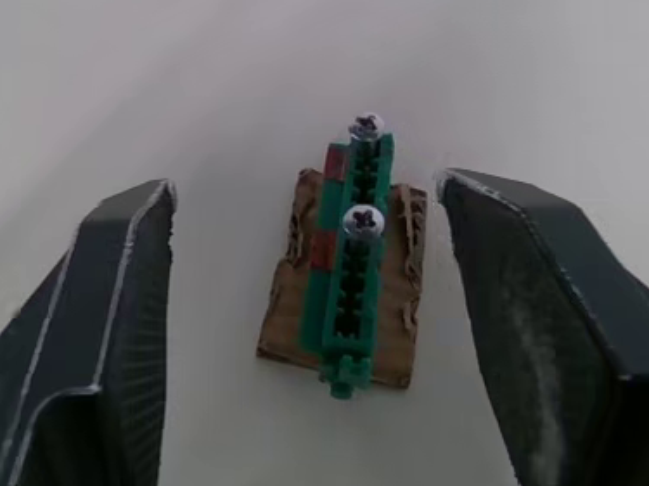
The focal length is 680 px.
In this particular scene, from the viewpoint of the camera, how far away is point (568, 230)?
0.251 ft

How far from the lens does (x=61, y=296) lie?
66 millimetres

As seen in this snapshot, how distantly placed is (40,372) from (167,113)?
9.3cm

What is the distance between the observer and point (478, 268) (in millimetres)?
95

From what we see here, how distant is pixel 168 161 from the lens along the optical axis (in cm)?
13.8

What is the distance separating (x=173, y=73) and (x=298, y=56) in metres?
0.029

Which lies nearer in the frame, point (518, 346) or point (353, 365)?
point (518, 346)

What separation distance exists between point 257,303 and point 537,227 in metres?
0.060

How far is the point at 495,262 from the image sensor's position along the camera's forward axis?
86mm

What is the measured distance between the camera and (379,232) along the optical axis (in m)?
0.115

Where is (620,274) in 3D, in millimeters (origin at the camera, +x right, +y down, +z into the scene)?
(29, 3, 72)

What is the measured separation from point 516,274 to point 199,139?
0.268 feet

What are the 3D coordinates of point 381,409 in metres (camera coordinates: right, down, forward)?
(0.009, 0.027, 0.117)

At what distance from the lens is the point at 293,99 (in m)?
0.147

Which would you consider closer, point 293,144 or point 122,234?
point 122,234

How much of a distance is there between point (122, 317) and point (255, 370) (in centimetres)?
5.5

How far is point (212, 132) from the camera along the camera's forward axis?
0.465 feet

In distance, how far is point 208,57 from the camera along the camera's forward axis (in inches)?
5.94

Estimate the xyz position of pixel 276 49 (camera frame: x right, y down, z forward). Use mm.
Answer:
(-11, -45, 153)

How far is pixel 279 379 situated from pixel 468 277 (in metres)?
0.037

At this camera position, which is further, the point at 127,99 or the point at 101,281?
the point at 127,99
